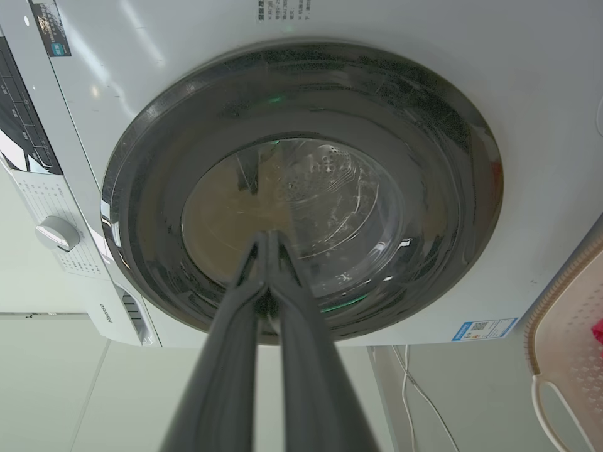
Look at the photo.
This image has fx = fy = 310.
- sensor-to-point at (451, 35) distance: 321 millimeters
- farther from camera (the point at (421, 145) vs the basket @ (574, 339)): the basket @ (574, 339)
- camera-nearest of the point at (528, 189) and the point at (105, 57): the point at (105, 57)
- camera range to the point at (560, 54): 348 millimeters
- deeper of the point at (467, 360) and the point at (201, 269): the point at (467, 360)
